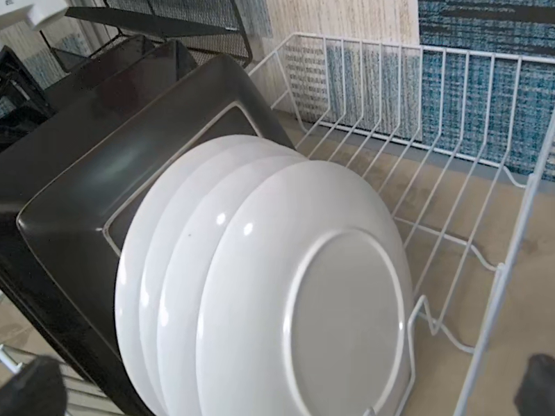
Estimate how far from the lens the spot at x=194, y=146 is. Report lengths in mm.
approx. 338 mm
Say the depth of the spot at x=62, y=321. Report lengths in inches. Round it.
approx. 13 in
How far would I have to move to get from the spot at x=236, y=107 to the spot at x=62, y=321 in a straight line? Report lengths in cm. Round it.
approx. 18 cm
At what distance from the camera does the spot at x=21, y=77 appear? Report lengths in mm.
approx. 336 mm
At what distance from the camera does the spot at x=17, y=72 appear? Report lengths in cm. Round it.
approx. 33 cm
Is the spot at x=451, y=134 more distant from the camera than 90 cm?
no
